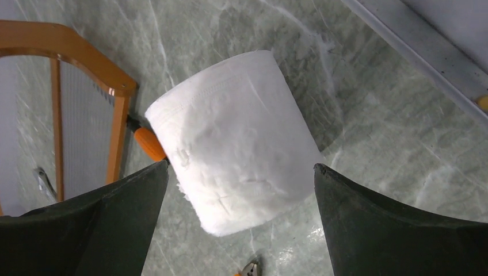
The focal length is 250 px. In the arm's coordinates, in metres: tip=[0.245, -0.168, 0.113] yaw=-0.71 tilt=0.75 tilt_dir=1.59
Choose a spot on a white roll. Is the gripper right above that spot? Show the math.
White roll: at (229, 126)
Where the gripper would land: (241, 166)
Error right in the picture ≈ -0.011 m
Error up in the picture ≈ 0.022 m
Picture right, in the arm's axes = (cos(yaw), sin(yaw)) = (cos(-0.71), sin(-0.71)) = (0.758, -0.652)
Picture up, in the arm's axes = (-sin(yaw), cos(yaw)) = (0.652, 0.758)
Move = error right * picture right + error up * picture up = -0.011 * (0.758, -0.652) + 0.022 * (0.652, 0.758) = (0.006, 0.024) m
Goal = tip + move = (0.245, -0.168) + (0.006, 0.024) = (0.251, -0.144) m
Length of the move = sqrt(0.006^2 + 0.024^2) = 0.025 m
Lined up (within 0.02 m)? 0.025 >= 0.02, so no
